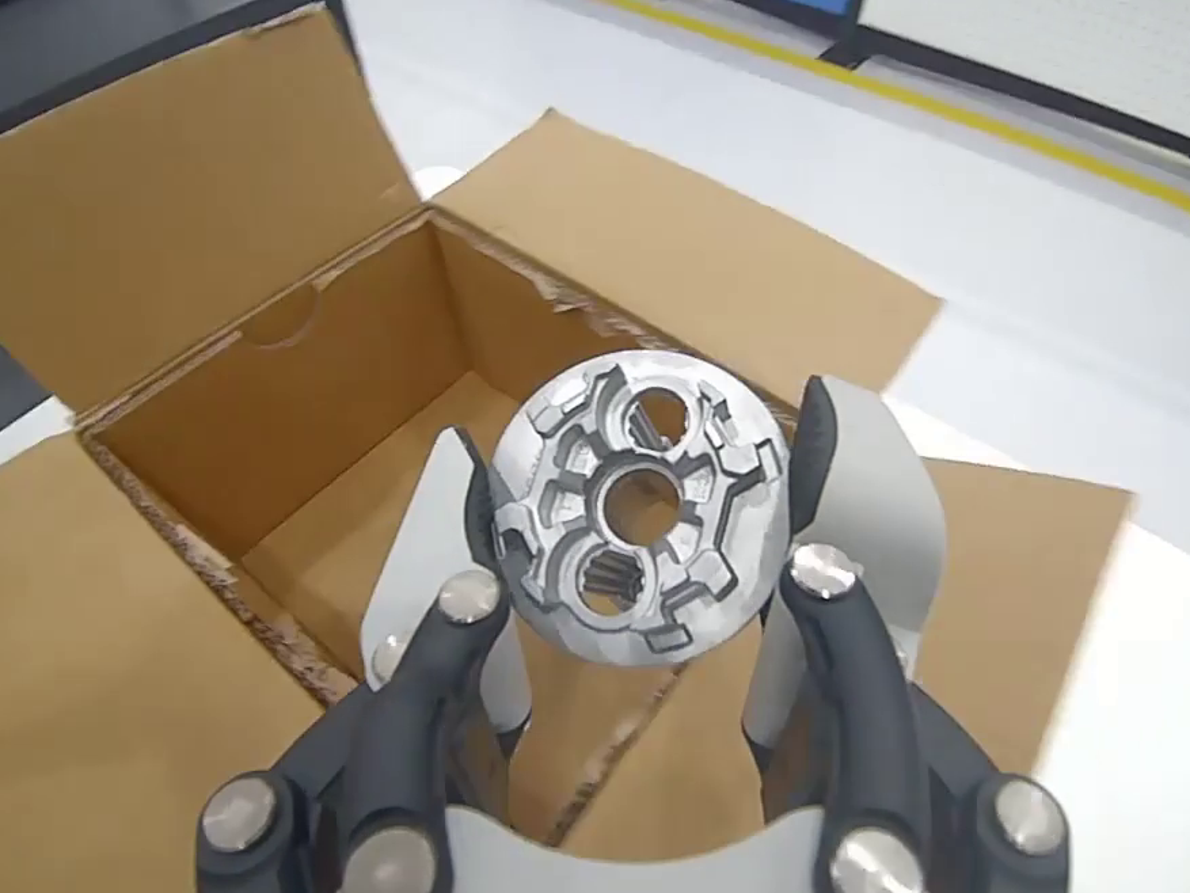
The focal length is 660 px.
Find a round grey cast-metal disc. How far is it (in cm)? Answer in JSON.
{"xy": [662, 597], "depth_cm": 10.2}
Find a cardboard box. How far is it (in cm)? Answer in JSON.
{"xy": [210, 250], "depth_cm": 33.7}
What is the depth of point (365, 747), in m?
0.069
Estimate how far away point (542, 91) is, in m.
2.006
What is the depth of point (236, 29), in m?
0.617
